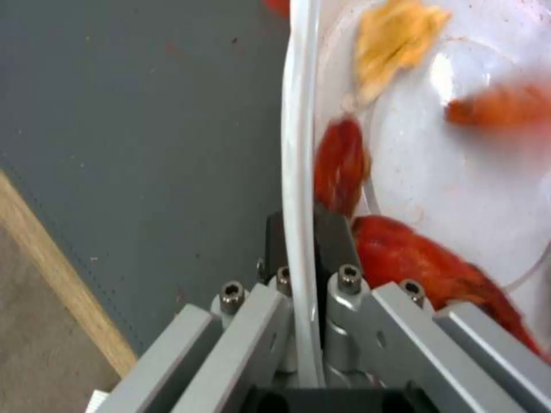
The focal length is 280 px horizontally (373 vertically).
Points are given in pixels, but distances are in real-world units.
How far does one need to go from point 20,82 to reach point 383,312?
26.3 centimetres

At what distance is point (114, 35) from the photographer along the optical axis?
0.24 meters

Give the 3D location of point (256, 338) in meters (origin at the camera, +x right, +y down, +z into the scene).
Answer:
(-0.005, 0.026, 0.071)

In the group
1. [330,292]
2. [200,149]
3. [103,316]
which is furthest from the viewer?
[200,149]

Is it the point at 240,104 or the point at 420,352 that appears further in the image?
the point at 240,104

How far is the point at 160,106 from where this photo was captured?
0.700 ft

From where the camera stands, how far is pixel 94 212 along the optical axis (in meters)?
0.17

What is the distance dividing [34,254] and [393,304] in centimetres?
18.9

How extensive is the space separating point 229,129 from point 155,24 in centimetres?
11.3

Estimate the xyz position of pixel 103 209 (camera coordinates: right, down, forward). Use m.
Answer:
(-0.108, 0.002, 0.173)

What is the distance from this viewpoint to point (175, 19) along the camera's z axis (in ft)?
0.85

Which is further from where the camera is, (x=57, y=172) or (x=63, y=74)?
(x=63, y=74)

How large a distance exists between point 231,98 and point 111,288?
137 millimetres

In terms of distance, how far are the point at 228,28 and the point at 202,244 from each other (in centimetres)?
17.3

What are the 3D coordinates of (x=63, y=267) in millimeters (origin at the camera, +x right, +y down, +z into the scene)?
(-120, 26, 157)

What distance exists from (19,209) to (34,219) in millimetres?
11

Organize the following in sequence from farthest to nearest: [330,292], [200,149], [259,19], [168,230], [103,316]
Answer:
[259,19]
[200,149]
[168,230]
[103,316]
[330,292]

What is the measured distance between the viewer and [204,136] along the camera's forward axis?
0.21 metres

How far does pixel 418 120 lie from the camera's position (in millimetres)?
179

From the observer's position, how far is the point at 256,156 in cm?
21.0

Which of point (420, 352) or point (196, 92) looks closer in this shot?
point (420, 352)

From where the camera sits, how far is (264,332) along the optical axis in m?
0.07

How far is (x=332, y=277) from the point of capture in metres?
0.10
